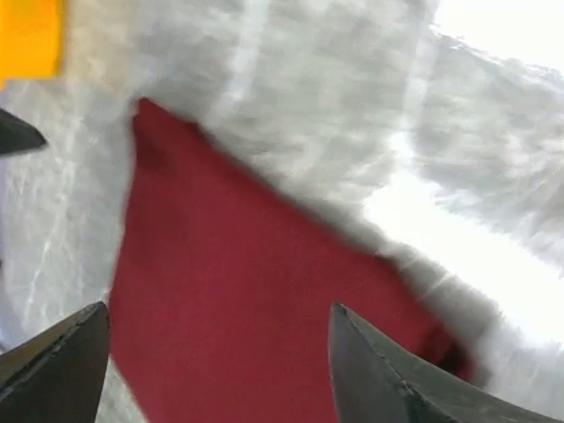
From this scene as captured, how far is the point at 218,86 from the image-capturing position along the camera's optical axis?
1.031 ft

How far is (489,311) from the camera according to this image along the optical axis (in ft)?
0.648

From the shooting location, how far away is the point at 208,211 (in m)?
0.294

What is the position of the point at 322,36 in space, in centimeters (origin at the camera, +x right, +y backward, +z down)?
(1.8, -25.1, -7.9)

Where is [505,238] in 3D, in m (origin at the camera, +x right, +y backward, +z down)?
(0.077, -0.192, 0.010)

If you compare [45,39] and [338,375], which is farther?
[45,39]

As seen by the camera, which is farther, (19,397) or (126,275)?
(126,275)

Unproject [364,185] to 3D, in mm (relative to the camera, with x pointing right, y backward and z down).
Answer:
(35, -238, -11)

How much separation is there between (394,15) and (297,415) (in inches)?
7.05

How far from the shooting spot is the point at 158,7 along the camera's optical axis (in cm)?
36.1

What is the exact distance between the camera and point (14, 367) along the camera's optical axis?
0.304 ft

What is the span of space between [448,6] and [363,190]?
0.078 metres

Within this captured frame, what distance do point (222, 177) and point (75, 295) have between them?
0.315m

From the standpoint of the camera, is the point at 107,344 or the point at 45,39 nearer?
the point at 107,344

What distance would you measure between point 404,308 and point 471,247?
3.3 cm

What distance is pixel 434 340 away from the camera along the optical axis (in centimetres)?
19.3

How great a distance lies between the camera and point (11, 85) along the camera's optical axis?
0.646 metres

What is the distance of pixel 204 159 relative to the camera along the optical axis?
11.75 inches

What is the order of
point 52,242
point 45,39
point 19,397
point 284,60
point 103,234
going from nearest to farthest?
point 19,397 → point 284,60 → point 103,234 → point 45,39 → point 52,242

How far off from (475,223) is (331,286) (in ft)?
0.206

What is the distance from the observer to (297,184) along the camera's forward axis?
0.883ft

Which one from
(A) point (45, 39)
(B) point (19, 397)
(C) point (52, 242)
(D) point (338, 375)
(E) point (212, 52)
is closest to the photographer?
(B) point (19, 397)

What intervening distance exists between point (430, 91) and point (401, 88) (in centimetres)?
1.3
